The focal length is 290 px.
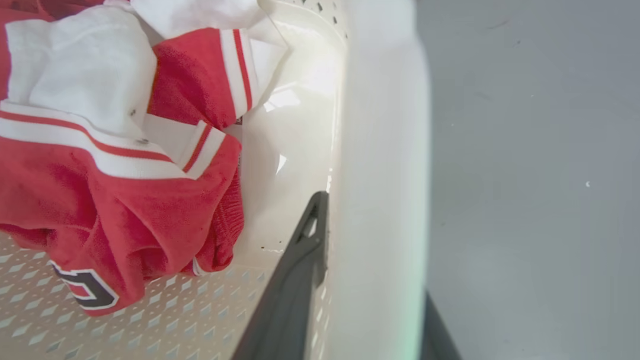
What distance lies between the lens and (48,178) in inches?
6.31

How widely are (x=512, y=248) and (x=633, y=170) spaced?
95 millimetres

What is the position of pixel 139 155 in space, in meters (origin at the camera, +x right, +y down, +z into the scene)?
(-0.094, -0.013, 0.159)

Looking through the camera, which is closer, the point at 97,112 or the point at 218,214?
the point at 97,112

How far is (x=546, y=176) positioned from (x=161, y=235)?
24.9 centimetres

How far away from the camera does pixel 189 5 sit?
0.18 m

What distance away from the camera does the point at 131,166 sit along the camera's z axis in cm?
15.7

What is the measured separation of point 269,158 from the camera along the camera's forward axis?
235mm

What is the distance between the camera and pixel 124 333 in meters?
0.18

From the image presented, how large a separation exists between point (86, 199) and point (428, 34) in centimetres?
22.7

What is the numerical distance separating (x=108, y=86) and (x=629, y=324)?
15.58 inches

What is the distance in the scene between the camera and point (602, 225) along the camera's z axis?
7.63 inches

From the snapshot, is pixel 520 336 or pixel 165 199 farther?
pixel 520 336

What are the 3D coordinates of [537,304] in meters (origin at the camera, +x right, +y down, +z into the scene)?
(0.170, 0.097, 0.216)

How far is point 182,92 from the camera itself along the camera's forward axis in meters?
0.19

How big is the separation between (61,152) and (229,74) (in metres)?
0.10

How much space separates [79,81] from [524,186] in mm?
283

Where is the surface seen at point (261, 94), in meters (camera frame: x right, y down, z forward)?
(-0.043, -0.063, 0.217)

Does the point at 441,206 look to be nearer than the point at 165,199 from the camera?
No

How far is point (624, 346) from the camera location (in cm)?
21.1

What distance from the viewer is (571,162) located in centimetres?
18.8
